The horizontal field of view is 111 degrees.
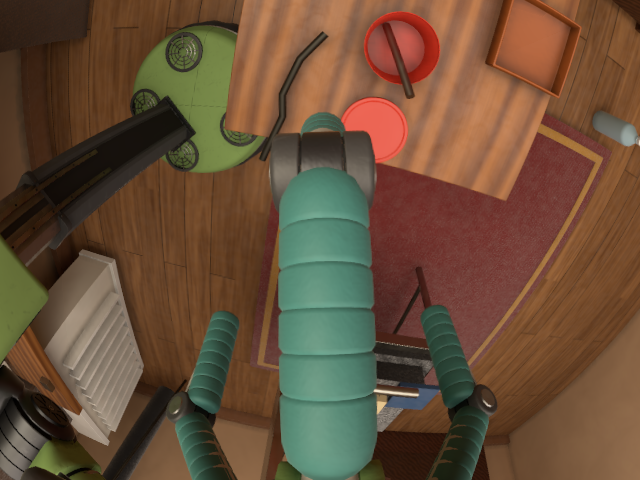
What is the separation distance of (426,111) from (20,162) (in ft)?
6.256

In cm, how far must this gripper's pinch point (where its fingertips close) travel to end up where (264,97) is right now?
41.1

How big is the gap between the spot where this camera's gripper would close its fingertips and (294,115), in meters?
0.401

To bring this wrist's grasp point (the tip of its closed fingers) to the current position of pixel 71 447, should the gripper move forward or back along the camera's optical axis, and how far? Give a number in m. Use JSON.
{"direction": "forward", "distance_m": 0.098}

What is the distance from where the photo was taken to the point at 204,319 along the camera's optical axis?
1.926 m

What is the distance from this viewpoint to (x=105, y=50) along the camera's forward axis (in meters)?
1.067

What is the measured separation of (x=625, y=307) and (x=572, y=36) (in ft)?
8.021

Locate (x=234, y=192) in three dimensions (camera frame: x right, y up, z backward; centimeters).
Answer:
(-38.1, 21.2, -142.9)

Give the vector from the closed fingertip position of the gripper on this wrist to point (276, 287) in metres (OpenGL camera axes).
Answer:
(-0.229, -0.233, -1.555)

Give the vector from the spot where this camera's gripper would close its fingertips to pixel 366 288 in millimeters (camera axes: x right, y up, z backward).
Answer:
(3, 6, 89)

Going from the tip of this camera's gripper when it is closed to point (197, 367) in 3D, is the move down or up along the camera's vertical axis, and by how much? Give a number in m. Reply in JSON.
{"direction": "down", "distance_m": 0.039}

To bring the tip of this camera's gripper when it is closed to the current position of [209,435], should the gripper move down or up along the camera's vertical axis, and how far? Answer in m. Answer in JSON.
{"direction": "down", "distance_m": 0.055}

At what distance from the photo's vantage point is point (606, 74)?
3.077 ft

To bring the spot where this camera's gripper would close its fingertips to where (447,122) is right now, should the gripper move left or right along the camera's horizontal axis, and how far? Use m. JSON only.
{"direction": "right", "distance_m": 0.193}

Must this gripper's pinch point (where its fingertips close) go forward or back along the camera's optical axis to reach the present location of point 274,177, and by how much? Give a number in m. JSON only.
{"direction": "back", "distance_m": 0.084}

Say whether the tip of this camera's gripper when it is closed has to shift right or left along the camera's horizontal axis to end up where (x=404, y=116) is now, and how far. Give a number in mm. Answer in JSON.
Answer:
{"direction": "right", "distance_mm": 122}

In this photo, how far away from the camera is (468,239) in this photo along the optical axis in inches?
56.78

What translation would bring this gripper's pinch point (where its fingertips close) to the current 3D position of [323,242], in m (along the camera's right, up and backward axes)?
(-0.003, 0.012, 0.089)

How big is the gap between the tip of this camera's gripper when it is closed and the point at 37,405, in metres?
0.357

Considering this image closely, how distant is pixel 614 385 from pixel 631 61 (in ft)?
7.671
